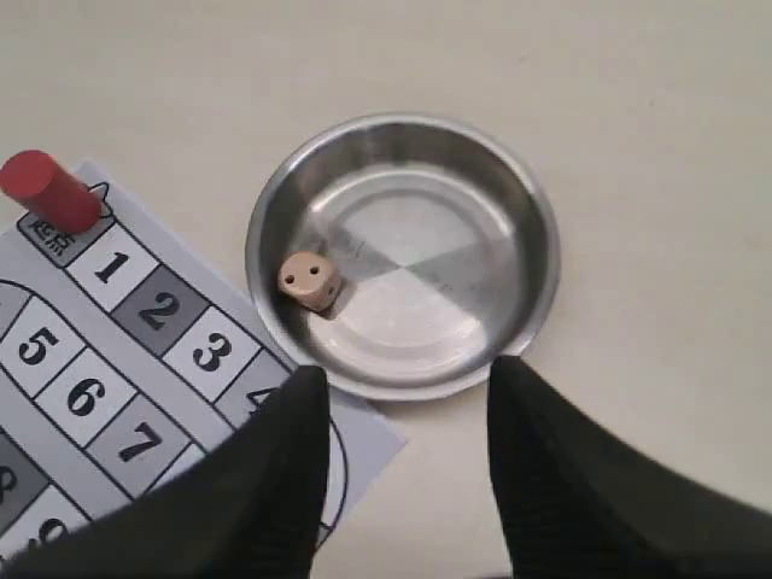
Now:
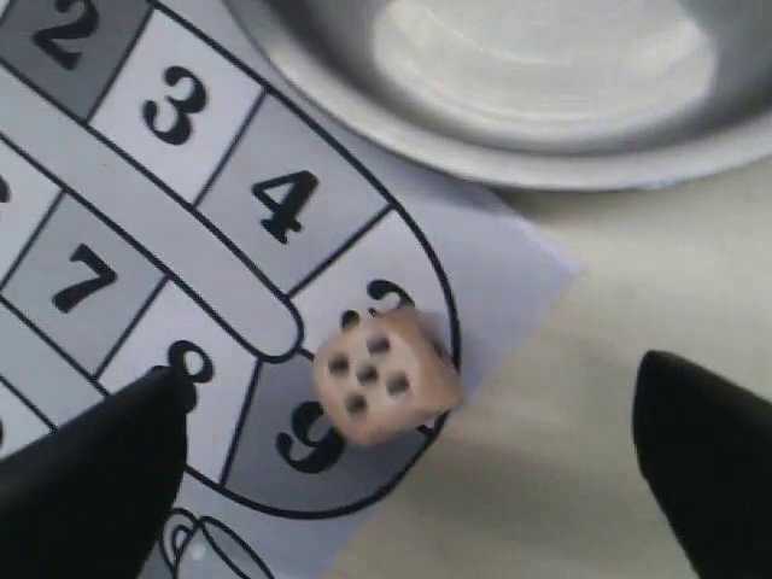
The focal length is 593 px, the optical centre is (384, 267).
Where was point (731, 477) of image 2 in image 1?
on the gripper
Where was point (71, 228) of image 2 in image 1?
[139, 413]
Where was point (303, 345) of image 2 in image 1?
hidden
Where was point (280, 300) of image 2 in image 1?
hidden
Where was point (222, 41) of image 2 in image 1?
[242, 322]
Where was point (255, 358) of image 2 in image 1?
hidden
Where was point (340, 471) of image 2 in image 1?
hidden
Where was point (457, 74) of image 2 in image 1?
[355, 347]
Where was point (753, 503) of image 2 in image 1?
on the gripper
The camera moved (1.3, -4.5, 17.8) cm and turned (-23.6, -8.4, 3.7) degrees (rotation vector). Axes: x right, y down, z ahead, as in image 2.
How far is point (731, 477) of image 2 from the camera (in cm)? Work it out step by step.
In image 1: it moves with the camera, so can't triangulate
Estimated depth: about 8.8 cm
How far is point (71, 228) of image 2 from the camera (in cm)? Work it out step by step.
In image 1: (139, 413)
Lens distortion: small
Corrected for the turn = (139, 413) rotated by (23.6, 8.4, -3.7) degrees = (241, 176)
Parallax in x = 241 - 71 = 170 px
Pixels from centre = 241 - 384 = -143 px
Depth = (focal length * move right - pixels from centre * move ahead) / parallax = (593 * 1.3 - (-143) * 17.8) / 170 = (770.9 - (-2545.4)) / 170 = 3316.3 / 170 = 19.5 cm
